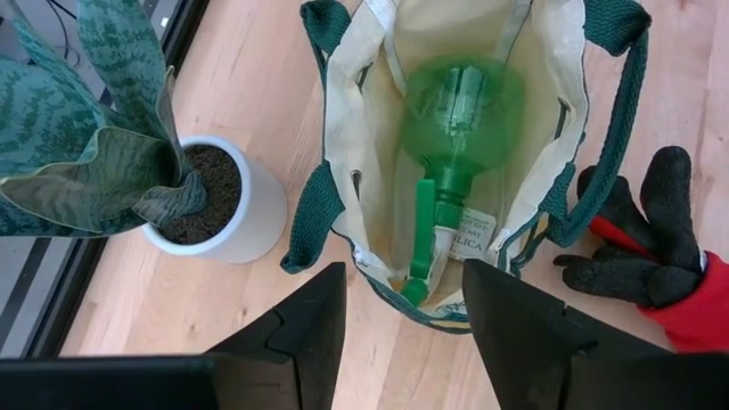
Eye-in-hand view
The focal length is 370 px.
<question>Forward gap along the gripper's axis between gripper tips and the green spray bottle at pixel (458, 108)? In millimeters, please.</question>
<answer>Roughly 164 mm.</answer>
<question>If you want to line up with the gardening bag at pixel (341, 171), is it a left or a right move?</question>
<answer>Left.</answer>
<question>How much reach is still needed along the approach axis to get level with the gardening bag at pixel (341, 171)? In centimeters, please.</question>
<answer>Roughly 8 cm.</answer>
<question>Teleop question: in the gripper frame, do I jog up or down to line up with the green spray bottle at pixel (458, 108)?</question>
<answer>Up.</answer>
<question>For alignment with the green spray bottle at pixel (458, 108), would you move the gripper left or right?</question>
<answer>Right.</answer>
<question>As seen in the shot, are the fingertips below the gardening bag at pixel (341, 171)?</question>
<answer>Yes.</answer>
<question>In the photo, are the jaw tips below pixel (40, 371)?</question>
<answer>No.</answer>
